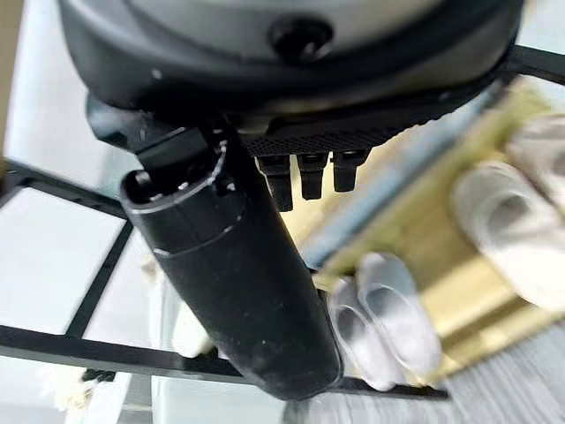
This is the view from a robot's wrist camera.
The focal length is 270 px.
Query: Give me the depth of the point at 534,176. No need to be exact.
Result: 13in
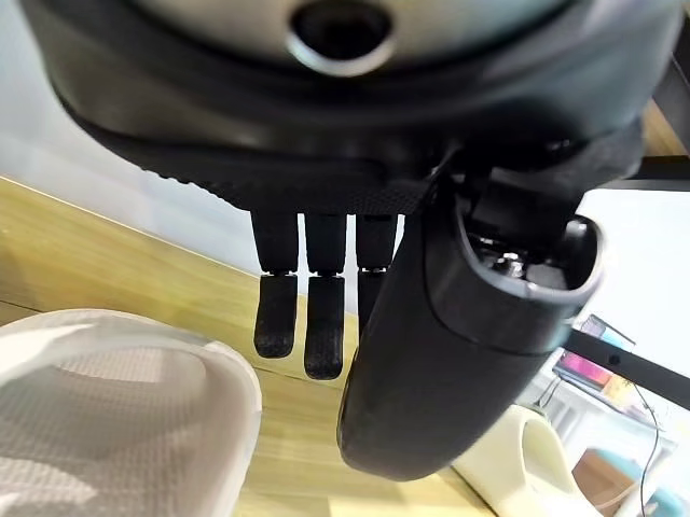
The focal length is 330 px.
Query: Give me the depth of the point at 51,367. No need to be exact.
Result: 6in
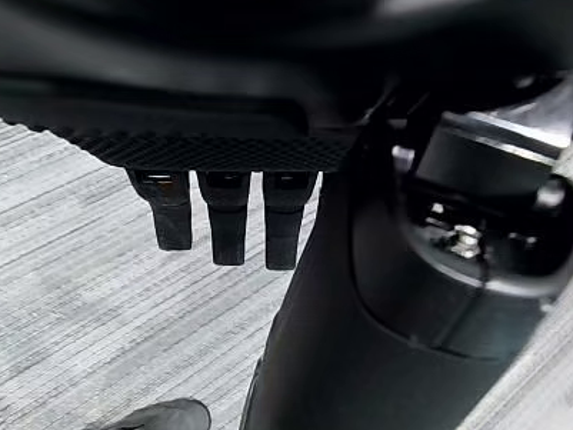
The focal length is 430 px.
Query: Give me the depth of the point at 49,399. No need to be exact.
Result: 20in
